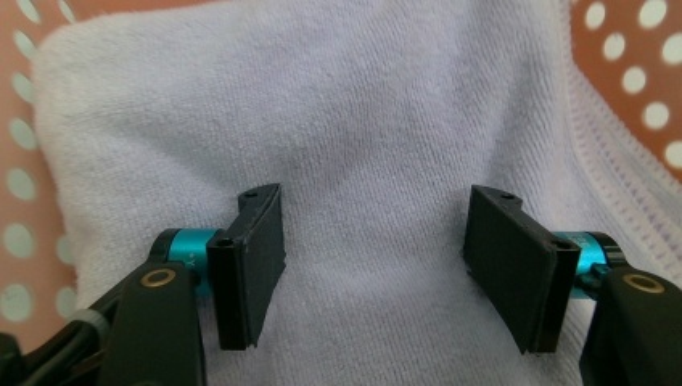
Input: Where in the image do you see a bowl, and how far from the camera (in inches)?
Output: There isn't a bowl in this view.
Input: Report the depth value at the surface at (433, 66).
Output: About 5.1 inches from the camera.
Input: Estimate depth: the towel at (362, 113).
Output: About 4.7 inches.
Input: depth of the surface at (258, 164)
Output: That's 4.4 inches.
